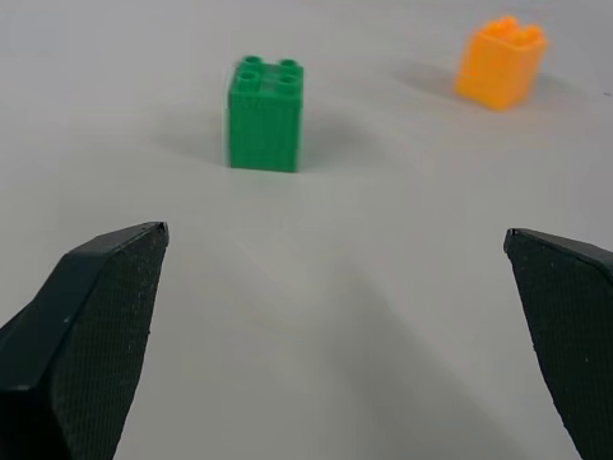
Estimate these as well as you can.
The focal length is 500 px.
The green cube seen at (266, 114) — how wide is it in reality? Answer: 3.0cm
